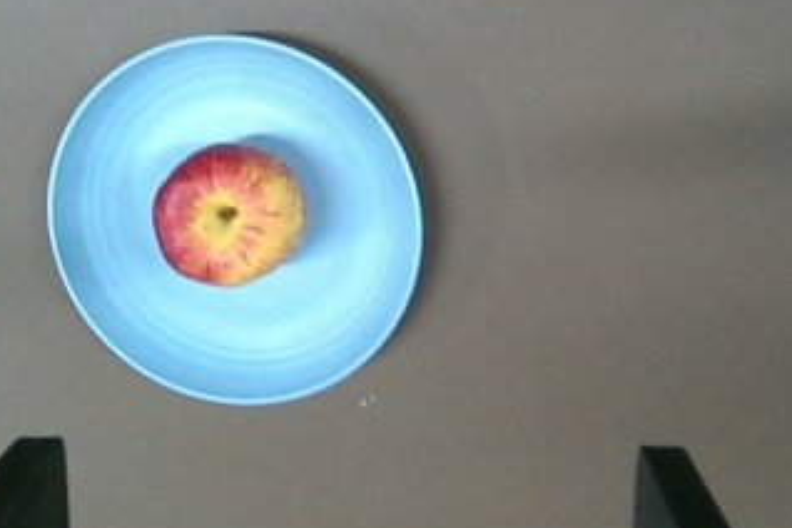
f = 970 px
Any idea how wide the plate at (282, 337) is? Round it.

8 inches

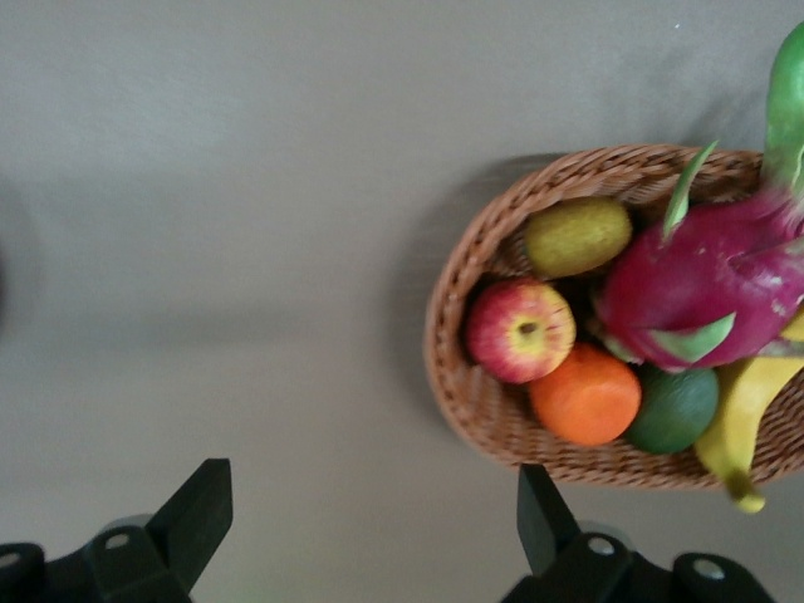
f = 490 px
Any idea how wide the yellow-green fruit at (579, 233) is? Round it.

2 inches

